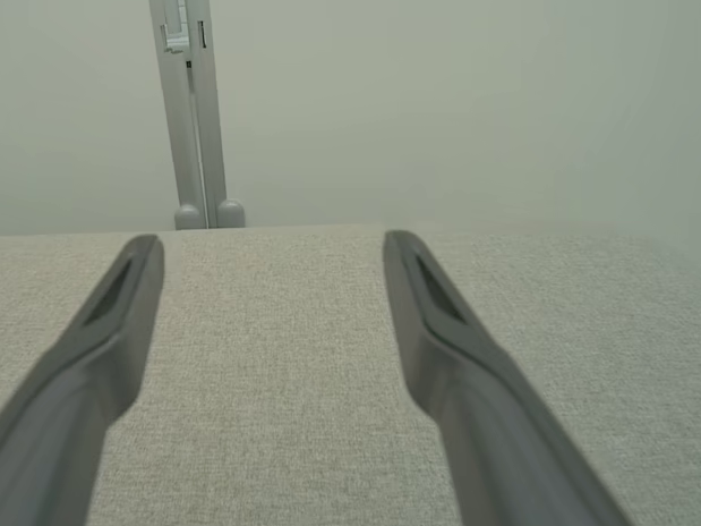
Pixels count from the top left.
**Judging from the image, how far is pixel (540, 329) from pixel (22, 78)? (Unit: m) A rough figure will do. Just the number.**
0.64

**In this image, which is closer: pixel (418, 325) or pixel (386, 474)?**
pixel (418, 325)

**what is distance between pixel (278, 27) and pixel (418, 325)
(Unit: m) A rough figure will do. Just the number.**
0.63

**Work out how far pixel (540, 329) is from the camera's viewpoint. (Unit: m) A rough figure will do. Just the number.**
0.36

**I'd like to know how much farther pixel (278, 27) is than pixel (211, 442) from where the camera is. (Unit: m) A rough figure will do. Just the number.**
0.37

**What's the camera depth reading for pixel (22, 78)? (Unit: m) A rough figure will do. Just the number.**
0.62

**Measure pixel (489, 226) to pixel (211, 442), straight line. (Unit: m) A rough figure will do. Just the number.**
0.30

